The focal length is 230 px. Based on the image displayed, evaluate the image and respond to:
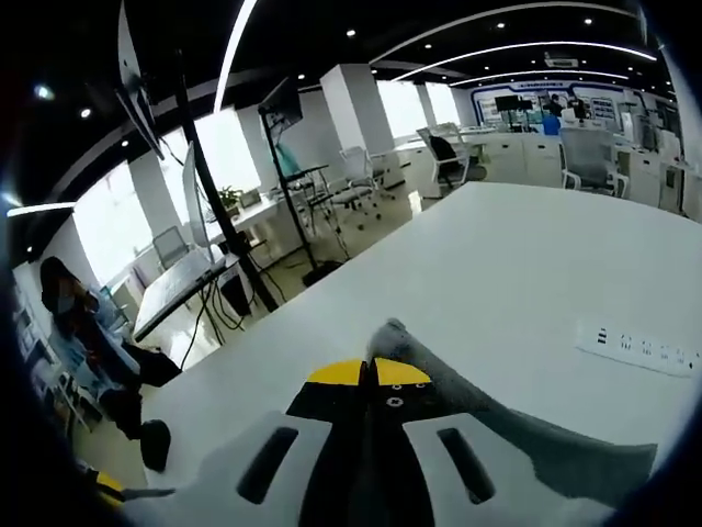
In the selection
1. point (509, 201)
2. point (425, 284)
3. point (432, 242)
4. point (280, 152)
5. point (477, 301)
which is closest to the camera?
point (477, 301)

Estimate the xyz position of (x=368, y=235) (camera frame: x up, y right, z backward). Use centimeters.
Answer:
(22.3, 5.7, -252.4)

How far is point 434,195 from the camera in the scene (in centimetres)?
307.9

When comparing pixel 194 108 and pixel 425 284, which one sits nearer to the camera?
pixel 425 284

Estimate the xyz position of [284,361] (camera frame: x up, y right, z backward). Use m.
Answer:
(-0.153, -0.113, -0.296)

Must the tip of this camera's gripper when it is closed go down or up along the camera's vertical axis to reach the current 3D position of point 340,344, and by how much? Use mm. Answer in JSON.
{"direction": "down", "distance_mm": 67}

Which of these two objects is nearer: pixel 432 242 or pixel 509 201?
pixel 432 242

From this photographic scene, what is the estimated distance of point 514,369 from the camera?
7.29 inches

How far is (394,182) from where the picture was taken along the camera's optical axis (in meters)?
3.836

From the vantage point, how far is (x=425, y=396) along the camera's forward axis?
0.249ft

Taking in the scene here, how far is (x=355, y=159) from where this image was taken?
2.942 m

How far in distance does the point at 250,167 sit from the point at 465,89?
666.3cm

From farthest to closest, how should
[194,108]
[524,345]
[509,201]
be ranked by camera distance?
[194,108]
[509,201]
[524,345]

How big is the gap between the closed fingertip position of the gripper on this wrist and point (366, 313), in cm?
22.0

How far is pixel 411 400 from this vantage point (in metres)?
0.074

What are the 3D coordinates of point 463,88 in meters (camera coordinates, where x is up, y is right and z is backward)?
(5.257, 3.156, -5.346)

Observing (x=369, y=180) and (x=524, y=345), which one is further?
(x=369, y=180)

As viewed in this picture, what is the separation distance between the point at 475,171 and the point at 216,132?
4.236m

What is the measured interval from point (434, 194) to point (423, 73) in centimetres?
451.6

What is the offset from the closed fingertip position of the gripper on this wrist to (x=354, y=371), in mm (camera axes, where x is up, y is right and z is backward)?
(1, -15, 29)

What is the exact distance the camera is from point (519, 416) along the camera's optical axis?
0.133m

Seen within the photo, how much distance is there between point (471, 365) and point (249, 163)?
4524 millimetres

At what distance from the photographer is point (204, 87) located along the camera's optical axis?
220.8 centimetres

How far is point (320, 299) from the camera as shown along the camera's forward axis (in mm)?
415

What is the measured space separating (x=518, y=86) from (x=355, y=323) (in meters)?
7.388

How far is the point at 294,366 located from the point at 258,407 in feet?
0.268

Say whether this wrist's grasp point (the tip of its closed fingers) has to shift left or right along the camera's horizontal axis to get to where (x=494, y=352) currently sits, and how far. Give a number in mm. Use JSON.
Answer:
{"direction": "right", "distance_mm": 137}
